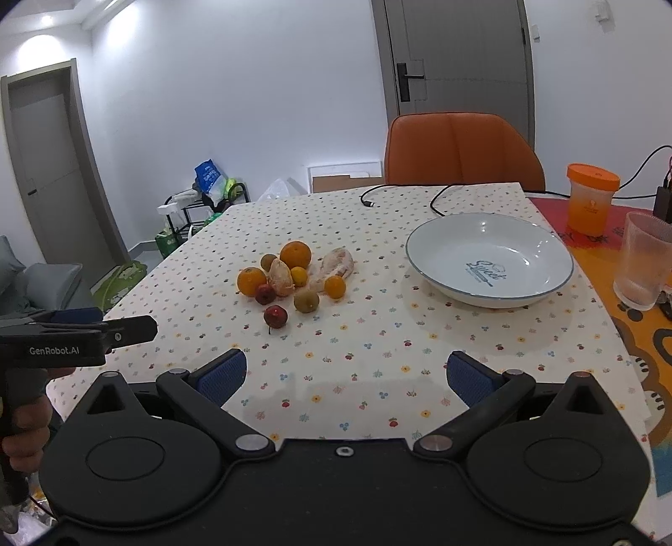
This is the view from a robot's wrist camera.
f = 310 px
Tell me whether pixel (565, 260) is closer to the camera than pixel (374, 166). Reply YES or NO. YES
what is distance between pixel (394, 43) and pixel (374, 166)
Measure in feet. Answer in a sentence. In the real scene, pixel (394, 43) and pixel (374, 166) are separated by 2.5 ft, point to point.
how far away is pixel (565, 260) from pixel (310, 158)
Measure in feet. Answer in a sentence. Pixel (565, 260) lies at a distance from pixel (310, 158) of about 5.9 ft.
